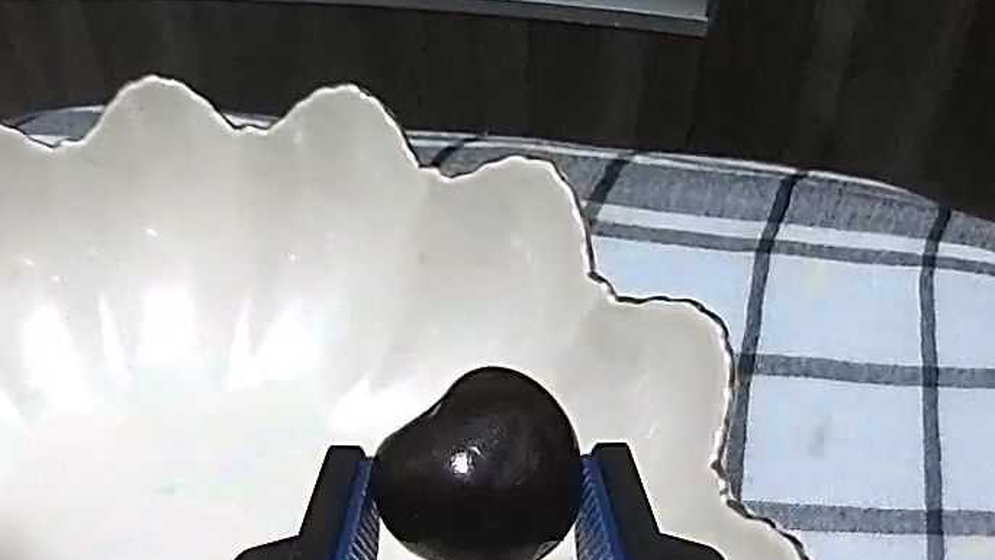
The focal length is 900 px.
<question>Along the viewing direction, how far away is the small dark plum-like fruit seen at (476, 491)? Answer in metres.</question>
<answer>0.112 m</answer>
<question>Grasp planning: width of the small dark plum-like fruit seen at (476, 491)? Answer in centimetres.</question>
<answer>2.8 cm</answer>
